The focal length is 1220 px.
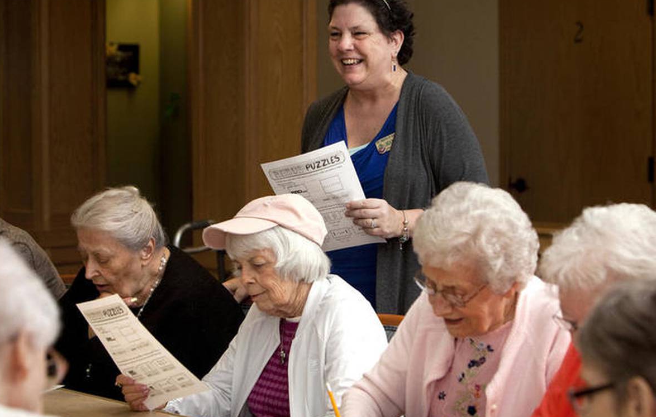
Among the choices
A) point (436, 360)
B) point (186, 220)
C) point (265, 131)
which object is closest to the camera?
point (436, 360)

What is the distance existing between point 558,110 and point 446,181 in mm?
4434

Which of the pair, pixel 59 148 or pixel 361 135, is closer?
pixel 361 135

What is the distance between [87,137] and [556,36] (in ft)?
10.3

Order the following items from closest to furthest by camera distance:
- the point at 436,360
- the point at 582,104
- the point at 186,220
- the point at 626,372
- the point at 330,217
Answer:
the point at 626,372 < the point at 436,360 < the point at 330,217 < the point at 582,104 < the point at 186,220

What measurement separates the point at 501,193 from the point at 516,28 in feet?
18.2

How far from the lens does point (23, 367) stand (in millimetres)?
1596

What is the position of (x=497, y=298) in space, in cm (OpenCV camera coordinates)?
(35, 19, 257)

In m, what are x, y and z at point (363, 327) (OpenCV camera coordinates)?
(0.09, 0.30, 3.11)

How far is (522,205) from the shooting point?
817 cm

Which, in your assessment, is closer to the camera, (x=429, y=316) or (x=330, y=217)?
(x=429, y=316)

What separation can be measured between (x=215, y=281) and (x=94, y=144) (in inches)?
183

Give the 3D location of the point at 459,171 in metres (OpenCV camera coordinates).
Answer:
(0.39, -0.11, 3.60)

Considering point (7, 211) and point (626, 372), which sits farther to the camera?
point (7, 211)

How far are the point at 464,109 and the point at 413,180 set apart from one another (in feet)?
15.4

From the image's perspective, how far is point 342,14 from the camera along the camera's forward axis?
12.1ft

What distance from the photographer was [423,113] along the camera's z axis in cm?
366

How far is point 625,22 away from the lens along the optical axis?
7.47 metres

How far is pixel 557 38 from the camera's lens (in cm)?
780

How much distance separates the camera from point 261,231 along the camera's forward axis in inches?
122

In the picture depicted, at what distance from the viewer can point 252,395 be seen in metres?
3.26

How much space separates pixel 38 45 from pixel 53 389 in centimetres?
468

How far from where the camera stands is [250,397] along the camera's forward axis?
10.7 feet
